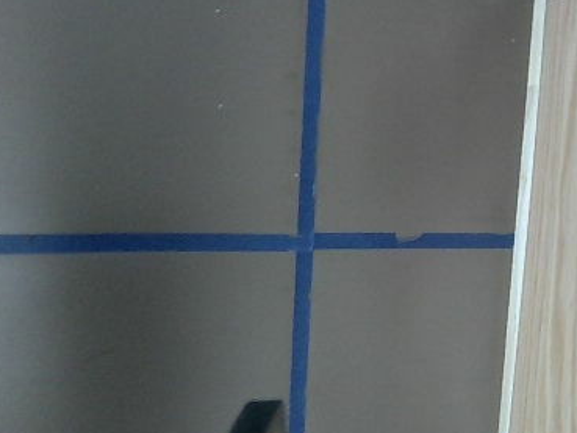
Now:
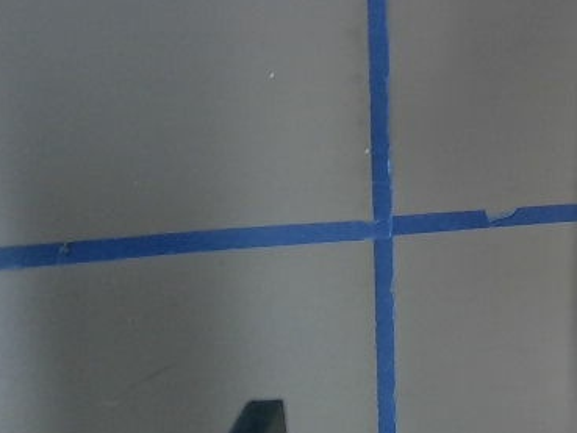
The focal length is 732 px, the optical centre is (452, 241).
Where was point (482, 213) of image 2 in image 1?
[392, 235]
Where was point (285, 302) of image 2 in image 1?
[215, 299]
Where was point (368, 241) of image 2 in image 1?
[291, 252]
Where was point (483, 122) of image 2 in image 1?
[397, 159]
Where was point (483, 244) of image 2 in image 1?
[392, 263]
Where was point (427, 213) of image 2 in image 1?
[345, 232]
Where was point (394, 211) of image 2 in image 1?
[316, 228]
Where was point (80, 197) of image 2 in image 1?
[44, 194]
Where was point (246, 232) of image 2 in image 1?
[185, 235]
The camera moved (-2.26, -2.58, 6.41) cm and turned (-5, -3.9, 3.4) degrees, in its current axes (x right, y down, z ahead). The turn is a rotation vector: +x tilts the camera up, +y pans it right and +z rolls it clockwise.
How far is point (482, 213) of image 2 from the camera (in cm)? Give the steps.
In image 1: (392, 235)
Lens distortion: small
Without the rotation = (392, 235) rotated by (5, 3.9, -3.4) degrees = (440, 173)
Parallax in x = 440 - 482 = -42 px
Pixels from centre = 440 - 452 = -12 px
Depth = (focal length * move right - pixels from centre * move ahead) / parallax = (732 * (-2.26) - (-12) * 6.41) / (-42) = (-1654.32 - (-76.92)) / (-42) = -1577.4 / (-42) = 37.6 cm
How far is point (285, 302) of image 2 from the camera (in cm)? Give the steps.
In image 1: (215, 299)
Lens distortion: small
Without the rotation = (215, 299) rotated by (5, 3.9, -3.4) degrees = (272, 247)
Parallax in y = 247 - 302 = -55 px
Pixels from centre = 247 - 241 = 6 px
Depth = (focal length * move down - pixels from centre * move ahead) / parallax = (732 * (-2.58) - 6 * 6.41) / (-55) = (-1888.56 - 38.46) / (-55) = -1927.02 / (-55) = 35.0 cm
